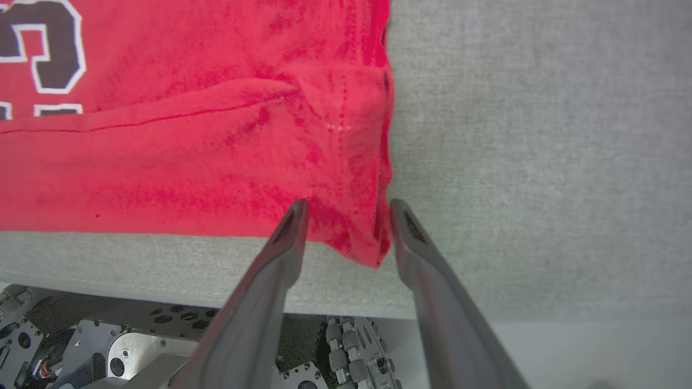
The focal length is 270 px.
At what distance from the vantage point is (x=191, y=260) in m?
0.132

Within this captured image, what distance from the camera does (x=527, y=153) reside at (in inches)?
4.41

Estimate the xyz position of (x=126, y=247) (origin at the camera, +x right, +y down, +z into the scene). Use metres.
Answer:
(-0.114, 0.029, 0.135)

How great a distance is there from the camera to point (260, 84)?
0.362 feet

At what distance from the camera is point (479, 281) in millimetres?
123

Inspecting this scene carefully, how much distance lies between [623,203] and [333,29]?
0.147 m

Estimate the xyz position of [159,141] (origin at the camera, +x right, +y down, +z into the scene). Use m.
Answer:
(-0.080, -0.022, 0.113)

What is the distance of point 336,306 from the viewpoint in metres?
0.129

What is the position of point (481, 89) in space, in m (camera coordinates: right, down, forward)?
(0.057, -0.043, 0.110)

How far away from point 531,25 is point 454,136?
55mm

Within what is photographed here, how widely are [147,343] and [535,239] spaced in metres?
0.489

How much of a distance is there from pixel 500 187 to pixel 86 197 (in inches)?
7.86

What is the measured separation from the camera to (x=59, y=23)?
0.111 meters

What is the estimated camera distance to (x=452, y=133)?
0.370 ft

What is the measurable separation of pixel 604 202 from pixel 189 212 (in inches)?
7.48

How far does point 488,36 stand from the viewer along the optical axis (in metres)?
0.107

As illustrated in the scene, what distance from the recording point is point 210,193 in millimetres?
124
